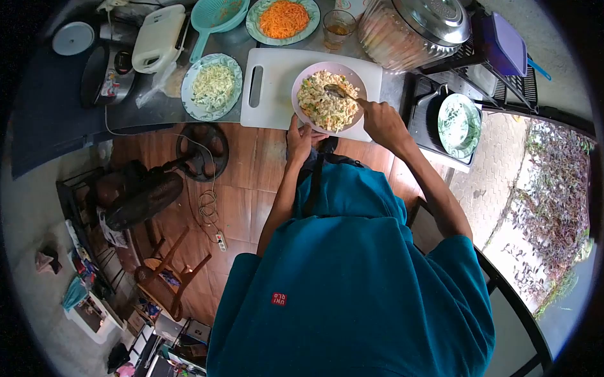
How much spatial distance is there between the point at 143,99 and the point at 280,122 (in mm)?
455

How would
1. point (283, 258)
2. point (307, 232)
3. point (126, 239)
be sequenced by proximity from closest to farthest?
point (283, 258)
point (307, 232)
point (126, 239)

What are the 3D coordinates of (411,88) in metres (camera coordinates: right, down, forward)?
(0.344, -0.319, 0.491)

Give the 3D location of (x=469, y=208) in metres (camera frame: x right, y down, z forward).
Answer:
(1.773, 0.204, 1.515)

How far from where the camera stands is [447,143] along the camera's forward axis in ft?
1.626

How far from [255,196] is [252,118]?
100.7cm

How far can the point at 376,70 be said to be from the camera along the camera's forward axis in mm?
478

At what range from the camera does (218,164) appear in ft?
4.532

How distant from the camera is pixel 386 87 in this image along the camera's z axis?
0.501 meters

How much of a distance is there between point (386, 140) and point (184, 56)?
708 millimetres

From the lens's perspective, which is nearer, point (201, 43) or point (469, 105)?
point (201, 43)

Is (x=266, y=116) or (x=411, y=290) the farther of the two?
(x=266, y=116)

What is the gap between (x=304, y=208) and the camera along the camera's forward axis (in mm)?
449

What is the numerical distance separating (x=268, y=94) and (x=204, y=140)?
3.353 ft

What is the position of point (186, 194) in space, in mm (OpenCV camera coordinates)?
(-1008, 51, 1513)

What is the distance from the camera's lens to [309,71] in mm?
463

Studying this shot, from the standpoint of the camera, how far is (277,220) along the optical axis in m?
0.423

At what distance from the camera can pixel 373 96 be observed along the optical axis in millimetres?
499

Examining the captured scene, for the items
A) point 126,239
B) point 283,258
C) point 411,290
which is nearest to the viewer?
point 411,290

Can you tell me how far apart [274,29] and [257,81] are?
0.174 meters

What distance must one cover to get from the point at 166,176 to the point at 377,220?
963 millimetres

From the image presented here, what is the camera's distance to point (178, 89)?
48.1 cm

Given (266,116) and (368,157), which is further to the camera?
(368,157)
